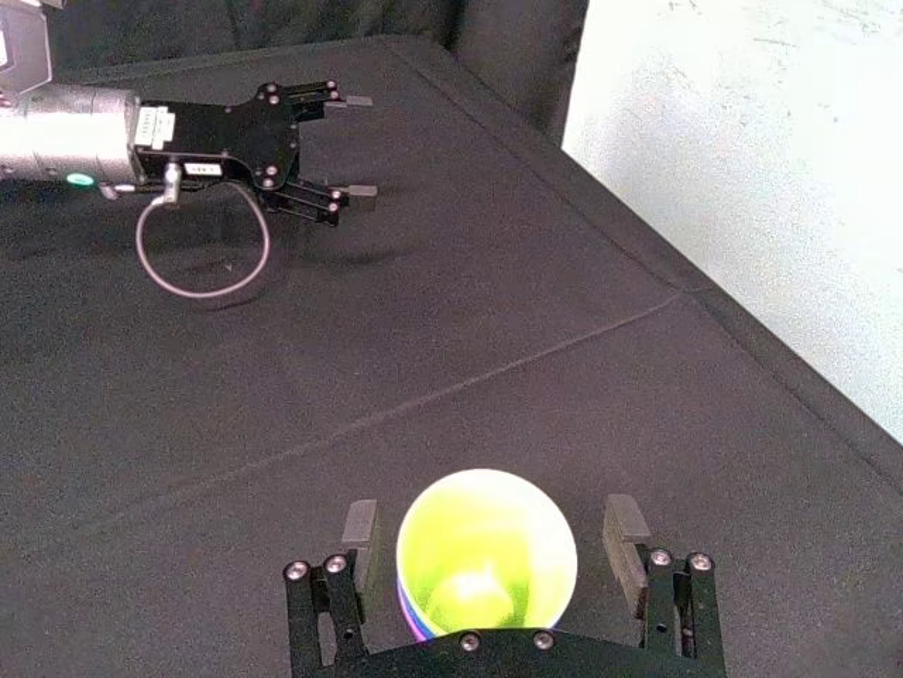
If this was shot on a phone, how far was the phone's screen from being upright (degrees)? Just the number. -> 48
